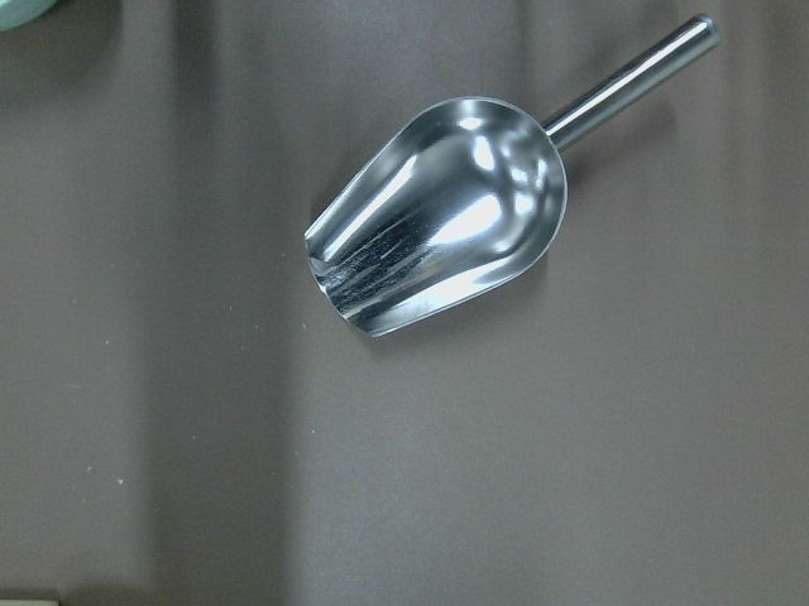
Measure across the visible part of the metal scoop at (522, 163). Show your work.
Real size ~ 7.6 cm
Edge pixels: (458, 98), (564, 205)
Apparent size = sqrt((564 - 458)**2 + (205 - 98)**2) = 151 px
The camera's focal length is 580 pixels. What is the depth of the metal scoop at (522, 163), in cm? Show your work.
Depth = focal length * real size / apparent size = 580 * 7.6 / 151 = 29.2 cm
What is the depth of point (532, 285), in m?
0.340
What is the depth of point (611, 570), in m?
0.349
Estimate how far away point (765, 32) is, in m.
0.334
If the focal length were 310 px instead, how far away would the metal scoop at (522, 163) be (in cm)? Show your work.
Depth = focal length * real size / apparent size = 310 * 7.6 / 151 = 15.6 cm
